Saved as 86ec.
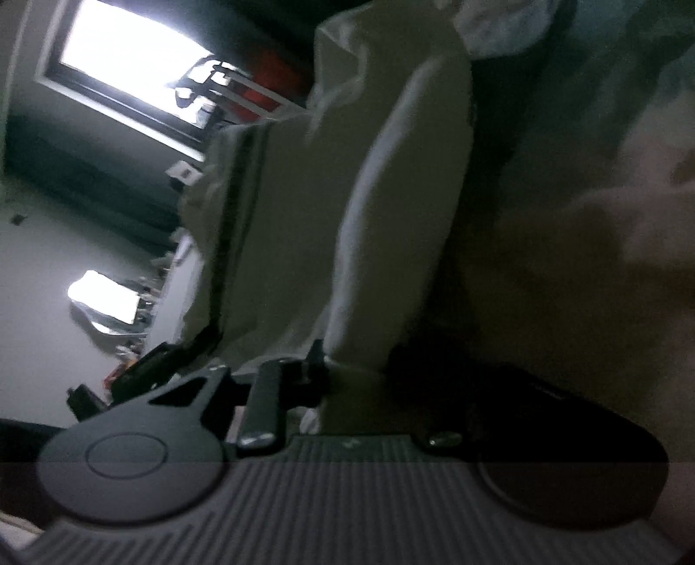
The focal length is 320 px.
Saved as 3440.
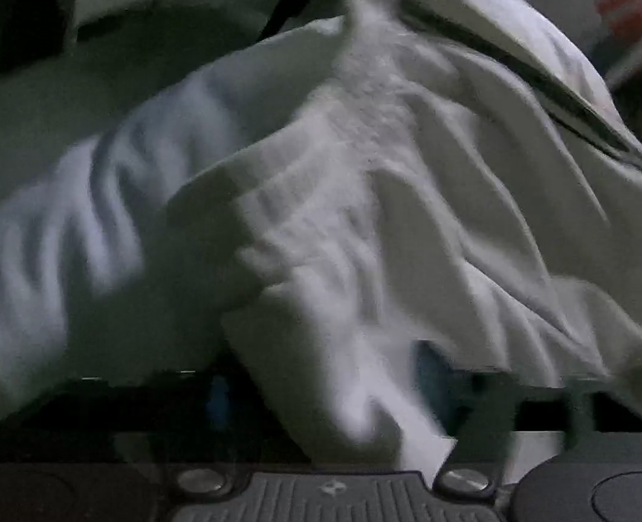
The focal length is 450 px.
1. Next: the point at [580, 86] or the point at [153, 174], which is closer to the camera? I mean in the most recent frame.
It's the point at [153, 174].
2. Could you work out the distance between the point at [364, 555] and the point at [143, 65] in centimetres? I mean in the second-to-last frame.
It comes to 228.4 centimeters.
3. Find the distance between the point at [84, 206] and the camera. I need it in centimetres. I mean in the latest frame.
I'd say 19.1 centimeters.
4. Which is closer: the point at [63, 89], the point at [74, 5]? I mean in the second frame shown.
It's the point at [74, 5].
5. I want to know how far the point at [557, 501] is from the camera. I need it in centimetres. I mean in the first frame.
It's roughly 3.6 centimeters from the lens.
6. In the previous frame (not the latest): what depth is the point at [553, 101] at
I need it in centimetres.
17.9 centimeters from the camera.
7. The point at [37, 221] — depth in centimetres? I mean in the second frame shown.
Estimated at 17.7 centimeters.
